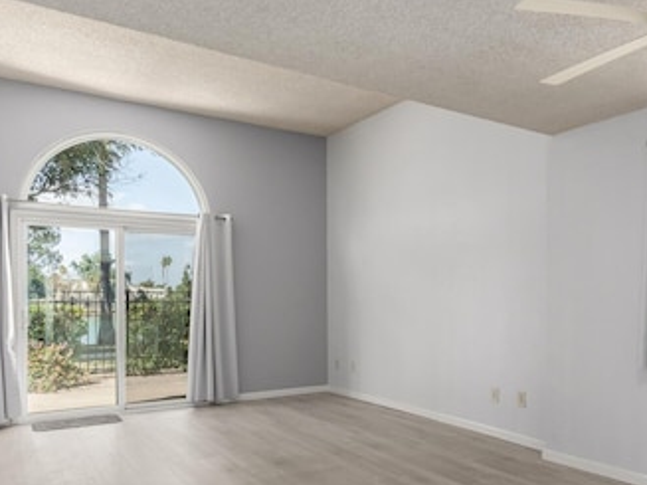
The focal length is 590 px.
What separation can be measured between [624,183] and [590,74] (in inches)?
37.4

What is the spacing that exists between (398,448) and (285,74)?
3.36 m

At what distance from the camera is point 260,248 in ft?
23.7

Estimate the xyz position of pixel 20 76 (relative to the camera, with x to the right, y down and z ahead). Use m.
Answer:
(-2.64, -1.47, 6.13)

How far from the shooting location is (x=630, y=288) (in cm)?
345

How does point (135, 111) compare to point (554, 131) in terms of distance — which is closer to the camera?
point (554, 131)

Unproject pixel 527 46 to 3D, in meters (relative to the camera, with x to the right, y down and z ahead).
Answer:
(0.96, -0.92, 2.71)

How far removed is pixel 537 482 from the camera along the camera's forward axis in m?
3.48

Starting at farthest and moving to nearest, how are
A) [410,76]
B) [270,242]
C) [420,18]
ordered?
[270,242] > [410,76] > [420,18]

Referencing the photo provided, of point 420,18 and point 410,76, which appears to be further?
point 410,76

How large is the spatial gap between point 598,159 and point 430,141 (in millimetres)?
2233

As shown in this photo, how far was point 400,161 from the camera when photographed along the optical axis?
6.25m

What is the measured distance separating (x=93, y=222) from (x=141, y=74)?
1.64m

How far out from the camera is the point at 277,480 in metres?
3.84

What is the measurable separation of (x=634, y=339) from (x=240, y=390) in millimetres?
4675

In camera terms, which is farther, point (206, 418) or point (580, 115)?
point (206, 418)

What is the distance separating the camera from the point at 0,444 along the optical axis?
5.22 metres

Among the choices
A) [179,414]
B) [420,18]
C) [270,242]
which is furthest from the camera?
[270,242]

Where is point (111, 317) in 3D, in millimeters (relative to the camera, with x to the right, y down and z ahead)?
(-2102, 803, 6563)

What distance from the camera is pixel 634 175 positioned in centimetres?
348

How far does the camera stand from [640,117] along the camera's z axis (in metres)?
3.48

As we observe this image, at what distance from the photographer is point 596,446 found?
358cm

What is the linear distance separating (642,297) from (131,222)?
5.13 metres
